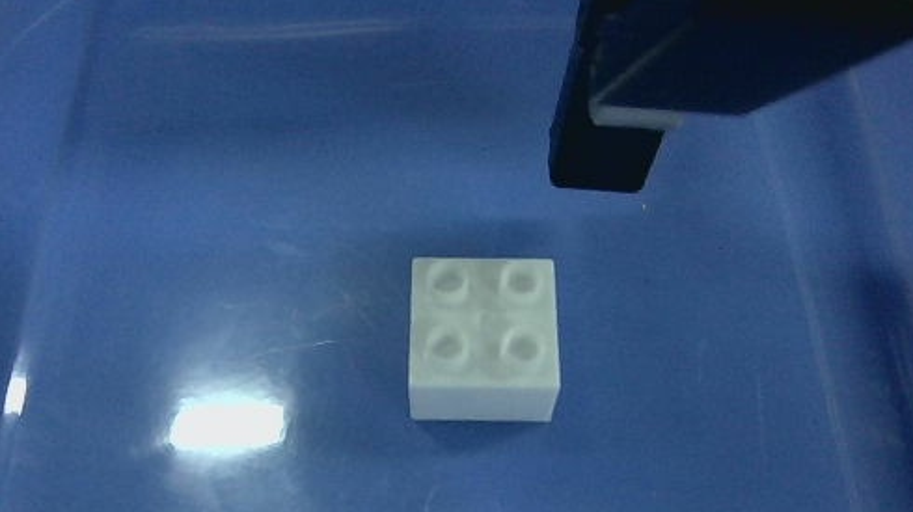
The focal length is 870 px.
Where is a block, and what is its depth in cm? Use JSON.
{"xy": [483, 313], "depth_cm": 18.7}
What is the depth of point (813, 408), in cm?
19.8
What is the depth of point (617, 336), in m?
0.208
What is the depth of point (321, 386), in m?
0.205
